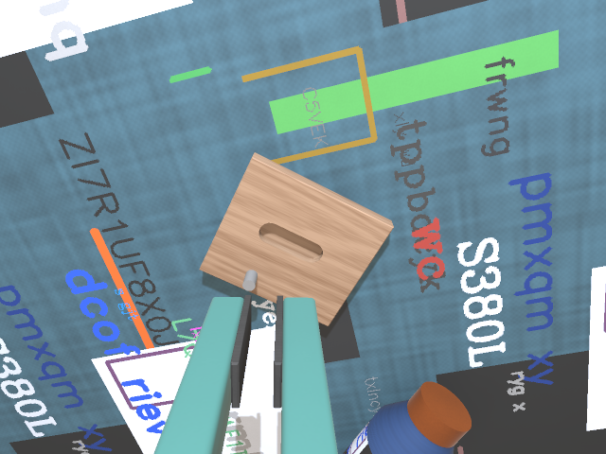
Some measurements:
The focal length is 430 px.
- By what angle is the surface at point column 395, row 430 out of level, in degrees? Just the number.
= 72
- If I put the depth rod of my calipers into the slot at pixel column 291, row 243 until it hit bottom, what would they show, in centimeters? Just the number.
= 0.5
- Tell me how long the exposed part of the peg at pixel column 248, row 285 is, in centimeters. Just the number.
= 1.0
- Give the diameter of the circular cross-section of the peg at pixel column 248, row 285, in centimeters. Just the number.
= 0.6
